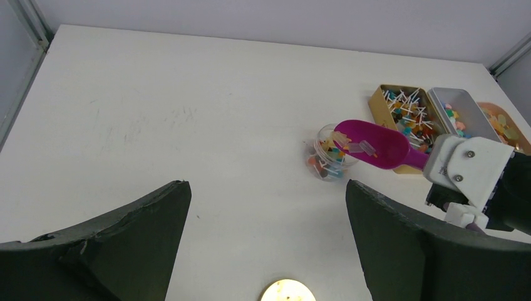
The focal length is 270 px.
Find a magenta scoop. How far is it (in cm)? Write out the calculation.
Location: (397, 153)
Endpoints: (374, 165), (386, 128)
Span in the image = √((386 − 374)² + (165 − 128)²) = 39 px
Physical span ≈ 5.6 cm
Distance = focal length × physical span / span in the image = 270 × 5.6 / 39 = 38.8 cm
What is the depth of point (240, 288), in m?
0.366
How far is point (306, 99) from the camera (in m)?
0.583
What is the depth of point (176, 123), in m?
0.489
